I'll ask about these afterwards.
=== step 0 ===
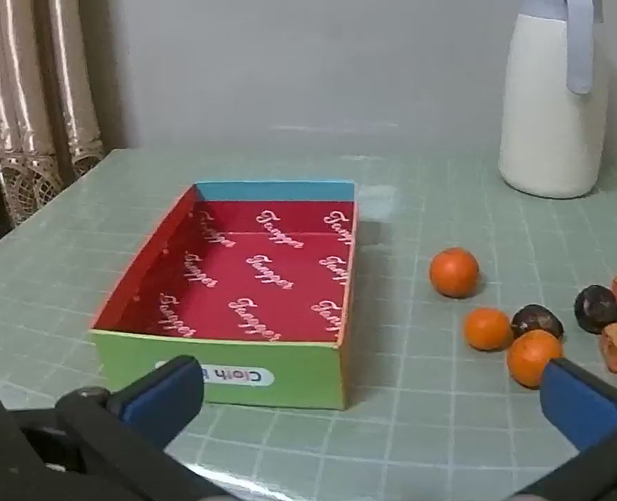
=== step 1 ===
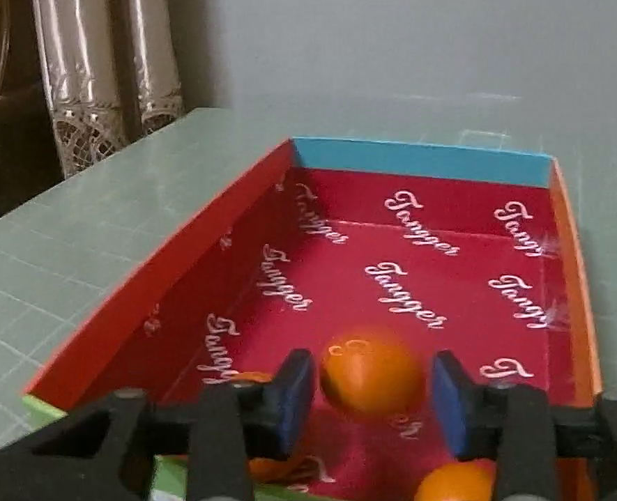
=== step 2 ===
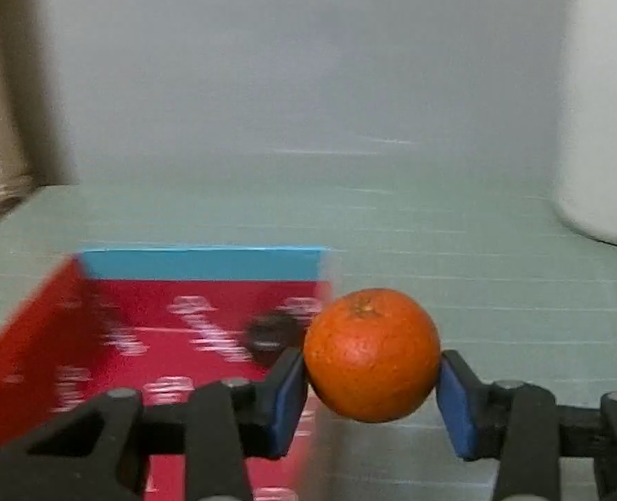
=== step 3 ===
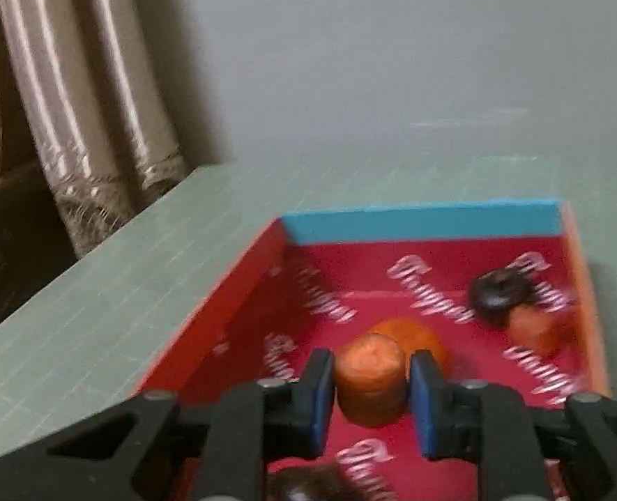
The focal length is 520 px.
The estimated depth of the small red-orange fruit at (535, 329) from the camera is 22cm.
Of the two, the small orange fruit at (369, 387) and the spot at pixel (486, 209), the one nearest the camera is the small orange fruit at (369, 387).
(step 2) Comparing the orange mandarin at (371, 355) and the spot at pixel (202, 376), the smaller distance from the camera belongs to the orange mandarin at (371, 355).
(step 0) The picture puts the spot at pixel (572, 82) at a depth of 45cm.
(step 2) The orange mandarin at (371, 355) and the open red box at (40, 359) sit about 22cm from each other.
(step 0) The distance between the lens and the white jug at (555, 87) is 49cm.
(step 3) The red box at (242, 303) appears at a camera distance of 27cm.
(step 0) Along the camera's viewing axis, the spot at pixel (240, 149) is 77cm out.
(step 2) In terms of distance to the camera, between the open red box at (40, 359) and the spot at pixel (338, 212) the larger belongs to the spot at pixel (338, 212).
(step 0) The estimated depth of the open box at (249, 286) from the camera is 45cm.
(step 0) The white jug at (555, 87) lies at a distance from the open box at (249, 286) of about 38cm.
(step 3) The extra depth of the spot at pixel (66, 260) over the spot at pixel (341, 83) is 18cm.
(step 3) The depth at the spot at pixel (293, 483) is 16cm.
